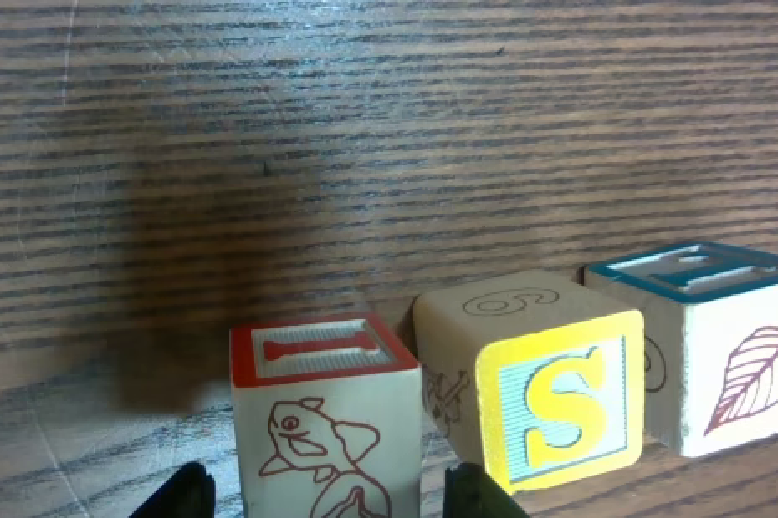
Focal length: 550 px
State whether the fingertips appear to the right or left of the red leaf drawing near (765, 365) in the image.

left

From the gripper's fingertips, is the dark line drawing near (506, 301) at most 8.9 cm away in a straight line? (yes/no)

yes

Does the fish drawing near (323, 445) need to move down or up in the image so that it reaches the dark line drawing near (506, 301)?

up

As seen in the frame, on which horizontal side of the pale block near (735, 303) are the fingertips?

left

Compared with the fish drawing near (323, 445), is the dark line drawing near (506, 301) on the right or the left in the picture?

right

Based on this camera view, which vertical direction (down or up) increases the gripper's clearance from the red leaf drawing near (765, 365)?

down

